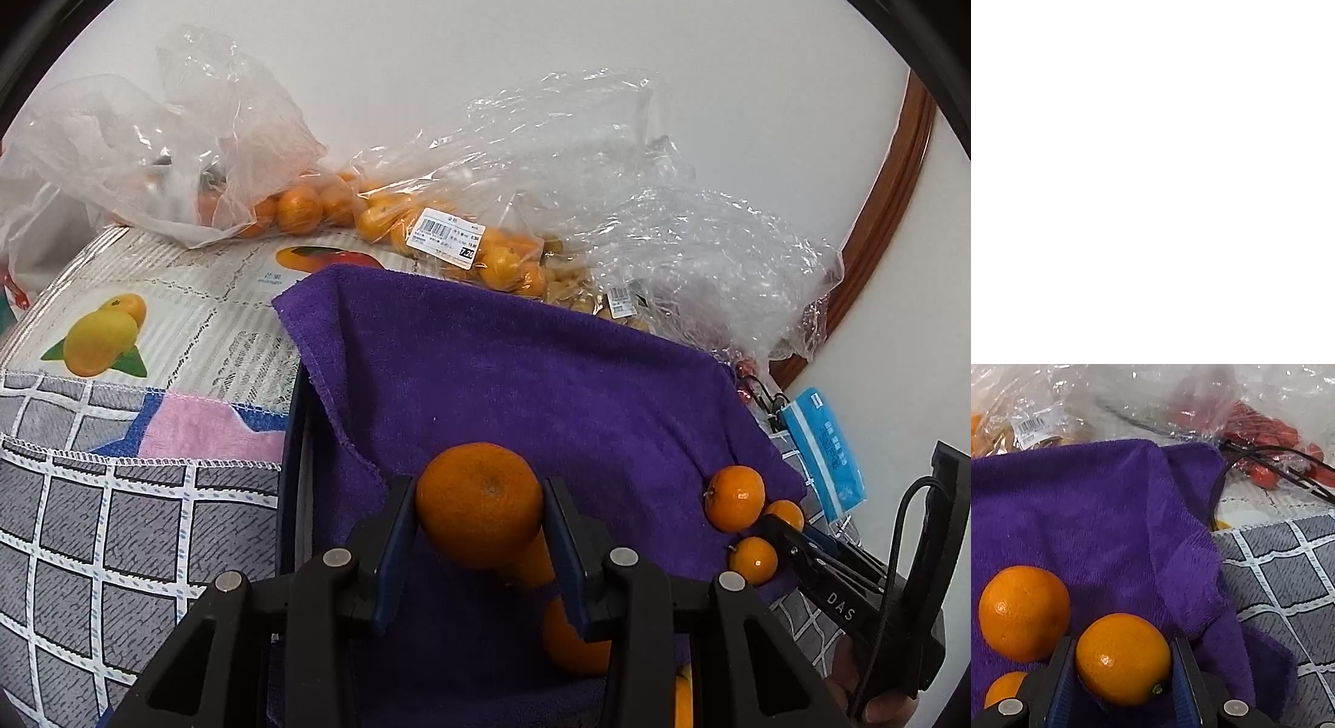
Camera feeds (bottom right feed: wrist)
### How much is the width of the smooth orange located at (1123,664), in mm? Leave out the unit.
31

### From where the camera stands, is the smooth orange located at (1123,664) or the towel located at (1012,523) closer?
smooth orange

